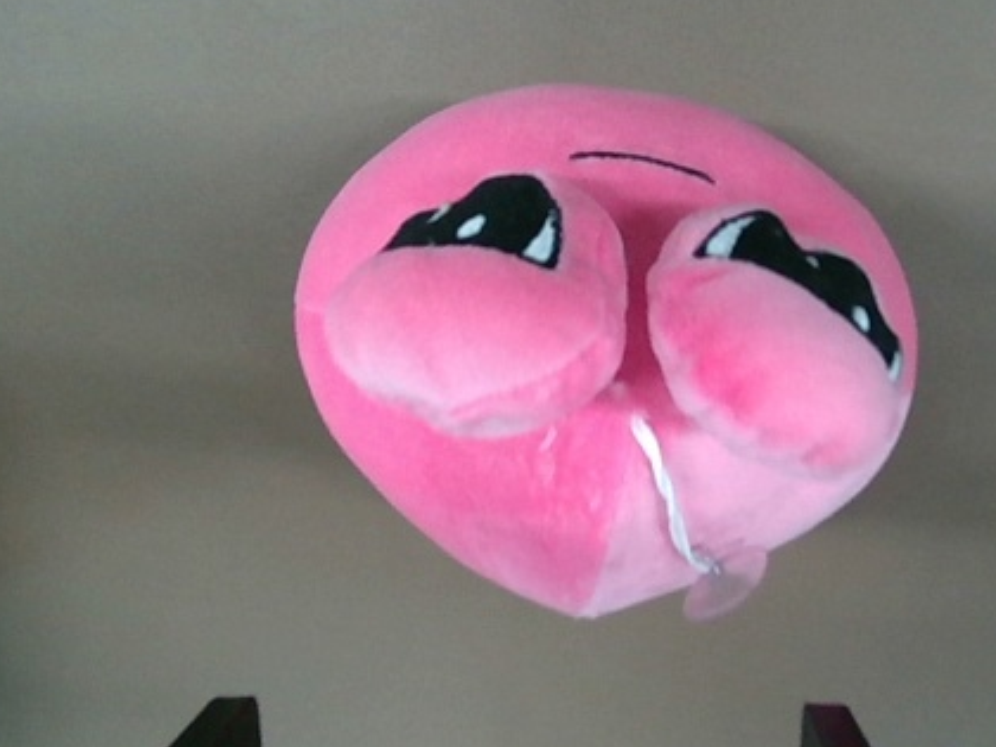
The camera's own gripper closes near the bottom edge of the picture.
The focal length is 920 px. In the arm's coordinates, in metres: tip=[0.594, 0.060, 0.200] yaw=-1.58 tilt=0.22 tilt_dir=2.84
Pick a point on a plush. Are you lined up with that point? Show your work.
Plush: at (608, 335)
Spot straight below the gripper: (571, 547)
Gap right in the image ≈ 0.011 m
Gap up in the image ≈ 0.066 m
Image right, in the arm's axes = (cos(yaw), sin(yaw)) = (cos(-1.58), sin(-1.58)) = (-0.009, -1.000)
Image up, in the arm's axes = (-sin(yaw), cos(yaw)) = (1.000, -0.009)
Move = gap right · image right + gap up · image up = 0.011 · (-0.009, -1.000) + 0.066 · (1.000, -0.009) = (0.066, -0.012) m
Goal = tip + move = (0.594, 0.060) + (0.066, -0.012) = (0.660, 0.048) m
Distance to move = √(0.066² + (-0.012)²) = 0.067 m
Lined up (within 0.02 m)? 0.067 ≥ 0.02, so no
